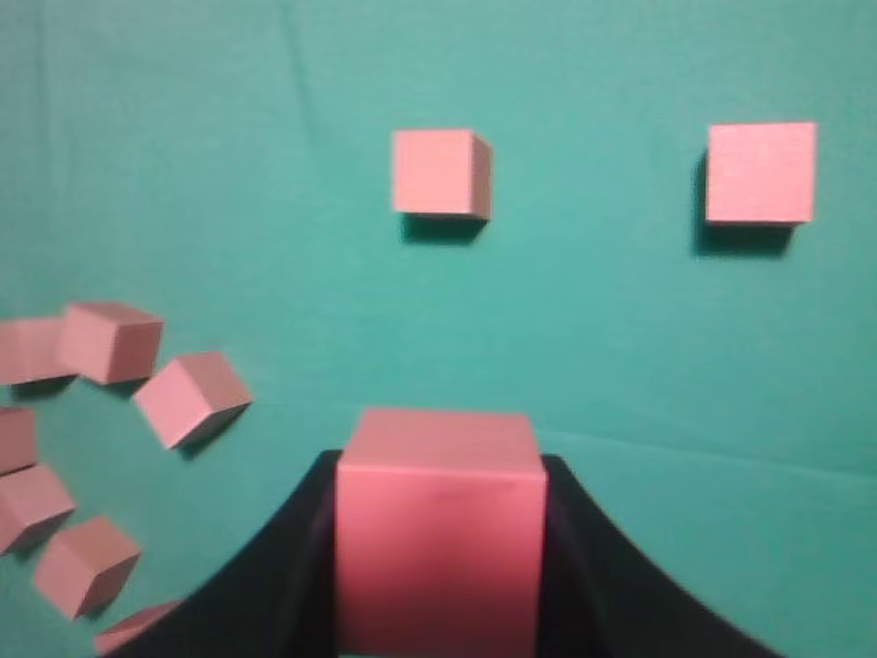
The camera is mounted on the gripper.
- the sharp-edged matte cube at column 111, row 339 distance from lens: 12 inches
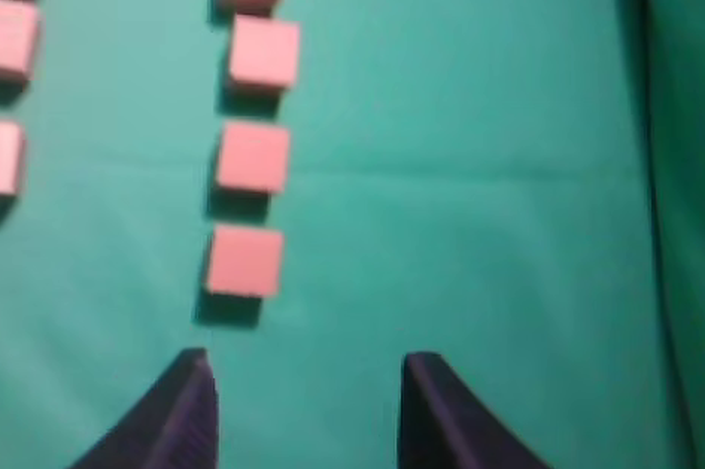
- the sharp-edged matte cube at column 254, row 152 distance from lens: 13 inches
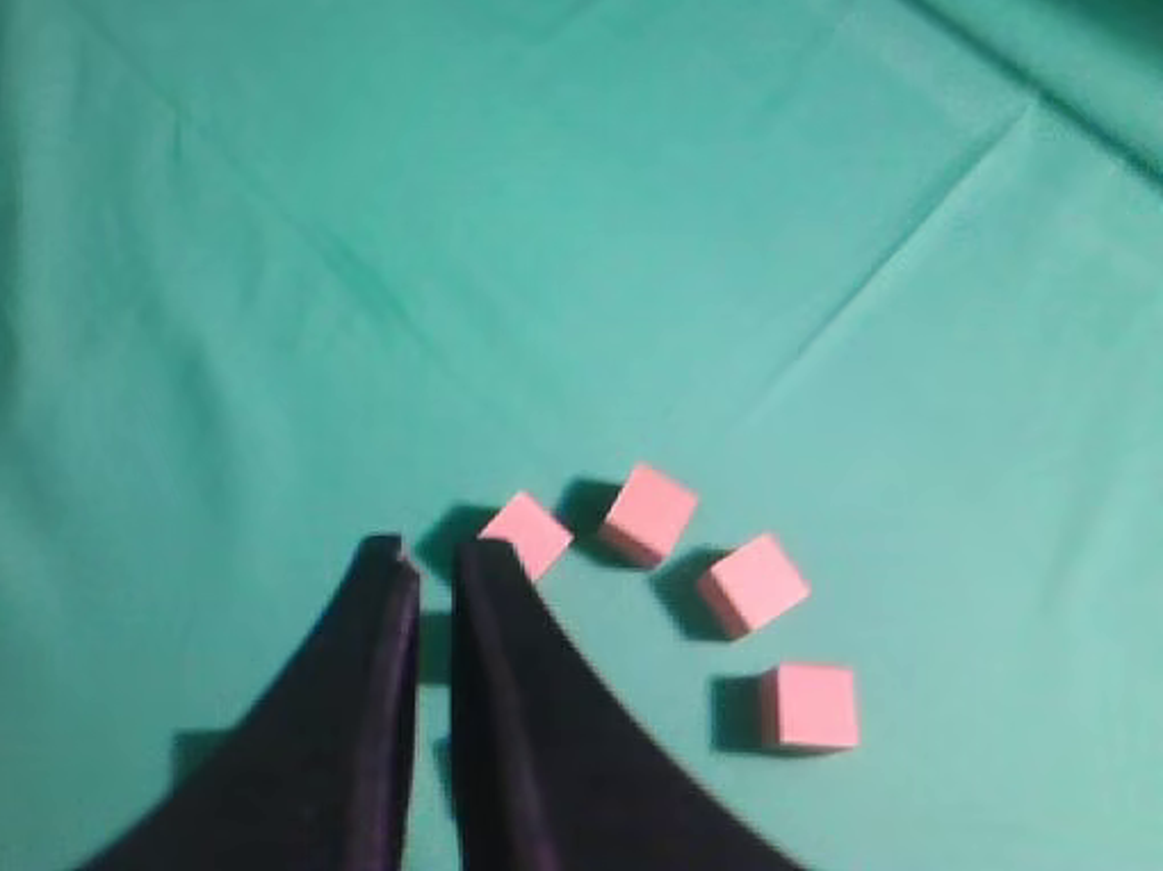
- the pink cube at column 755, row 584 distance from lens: 19 inches
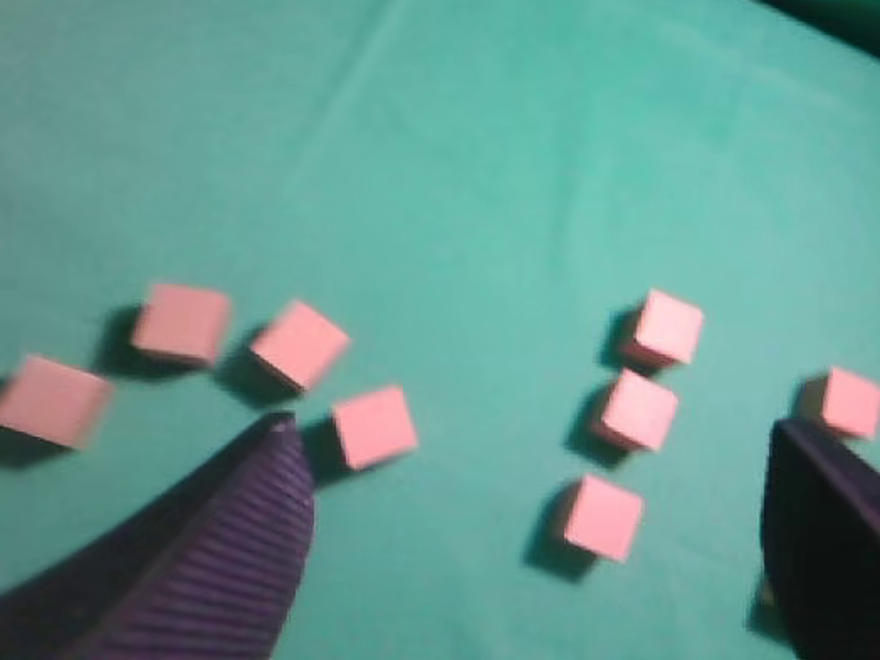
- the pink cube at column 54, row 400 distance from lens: 13 inches
